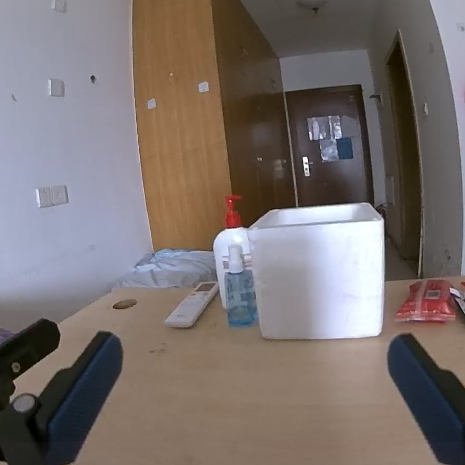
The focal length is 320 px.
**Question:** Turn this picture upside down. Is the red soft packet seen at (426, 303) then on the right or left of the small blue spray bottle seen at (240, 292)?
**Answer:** left

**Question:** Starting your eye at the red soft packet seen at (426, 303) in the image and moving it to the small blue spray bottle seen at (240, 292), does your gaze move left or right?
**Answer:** left

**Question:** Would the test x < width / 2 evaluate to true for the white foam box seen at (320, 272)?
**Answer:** no

